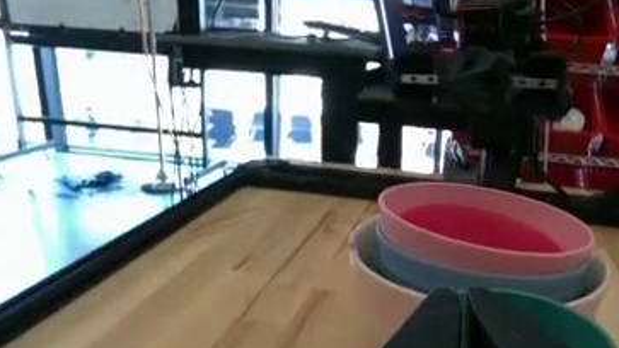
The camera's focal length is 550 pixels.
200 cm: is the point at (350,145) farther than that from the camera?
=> No.
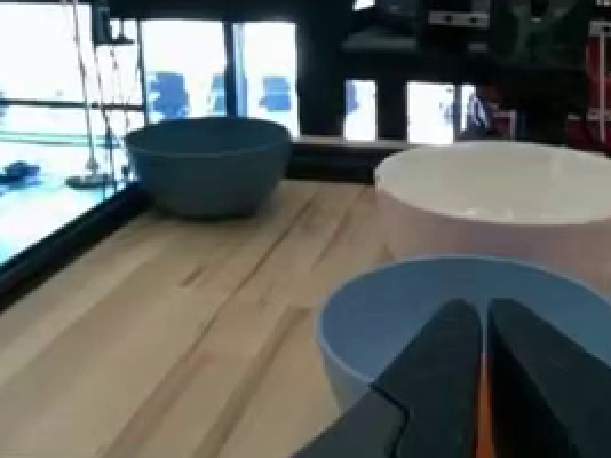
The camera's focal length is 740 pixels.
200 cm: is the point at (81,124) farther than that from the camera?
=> Yes.
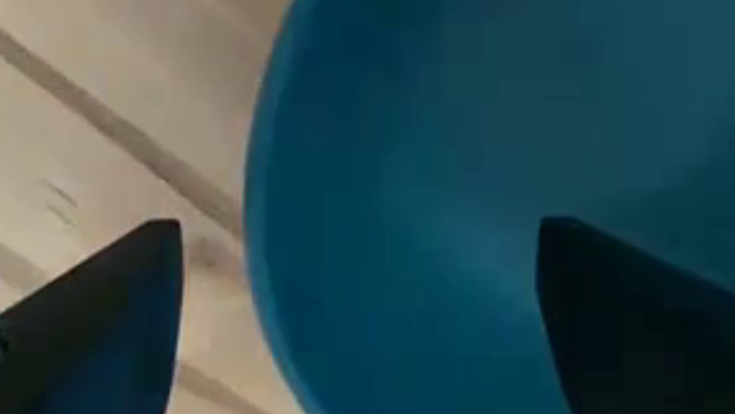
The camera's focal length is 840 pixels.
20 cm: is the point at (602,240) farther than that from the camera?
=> No.
